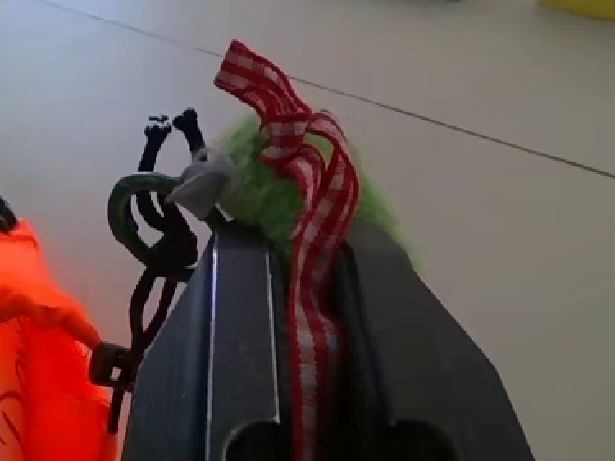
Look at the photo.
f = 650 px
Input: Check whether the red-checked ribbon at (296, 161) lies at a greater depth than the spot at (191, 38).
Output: no
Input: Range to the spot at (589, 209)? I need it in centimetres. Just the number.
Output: 29.4
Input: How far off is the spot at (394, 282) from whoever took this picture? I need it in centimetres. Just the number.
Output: 6.9
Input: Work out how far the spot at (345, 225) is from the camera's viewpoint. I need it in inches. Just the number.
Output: 3.1
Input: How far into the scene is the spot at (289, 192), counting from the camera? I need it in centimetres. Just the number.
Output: 8.1
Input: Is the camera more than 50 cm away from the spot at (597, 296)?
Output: no
